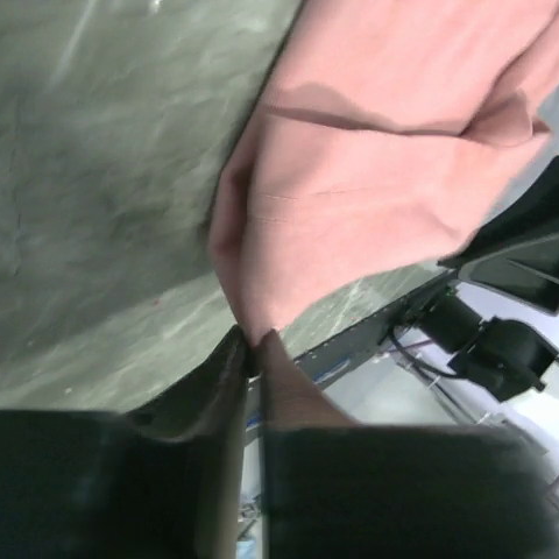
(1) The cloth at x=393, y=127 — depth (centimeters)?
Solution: 16.9
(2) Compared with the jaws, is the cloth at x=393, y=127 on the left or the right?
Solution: right
